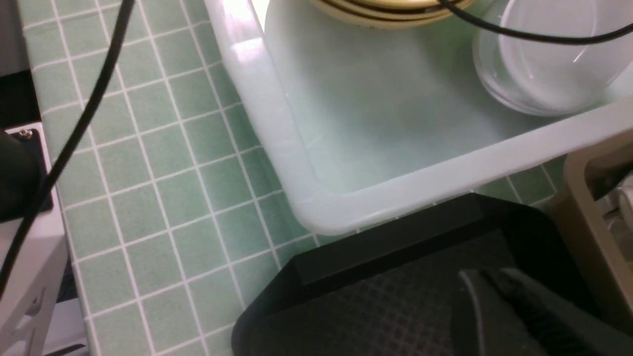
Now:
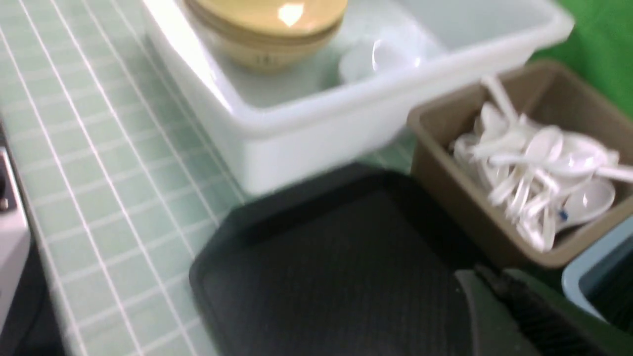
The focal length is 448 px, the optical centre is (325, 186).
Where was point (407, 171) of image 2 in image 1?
[545, 202]
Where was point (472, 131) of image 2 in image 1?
out of view
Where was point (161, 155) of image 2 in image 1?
[218, 145]
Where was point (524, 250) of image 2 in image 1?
out of view
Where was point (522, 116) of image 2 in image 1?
out of view
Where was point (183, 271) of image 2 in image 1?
[228, 322]
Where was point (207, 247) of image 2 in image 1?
[258, 301]
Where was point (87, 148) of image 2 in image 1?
[131, 127]
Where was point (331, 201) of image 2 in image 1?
[425, 248]
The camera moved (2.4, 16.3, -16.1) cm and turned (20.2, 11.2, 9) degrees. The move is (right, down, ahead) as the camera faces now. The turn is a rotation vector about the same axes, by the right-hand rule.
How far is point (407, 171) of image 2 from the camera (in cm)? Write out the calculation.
Same point in image 1: (545, 202)
Lens distortion: small
With the camera's turn undone = (545, 202) rotated by (-20.2, -11.2, -9) degrees = (466, 332)
Disparity in y = 332 - 171 = 161 px
Pixels from centre = 332 - 186 = 146 px
Depth = (focal length · move down - pixels from centre · move ahead) / disparity = (448 · 16.3 - 146 · (-16.1)) / 161 = (7302.4 - (-2350.6)) / 161 = 9653 / 161 = 60.0 cm
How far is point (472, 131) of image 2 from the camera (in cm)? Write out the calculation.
Same point in image 1: out of view, so can't triangulate
Depth ≈ 61.8 cm
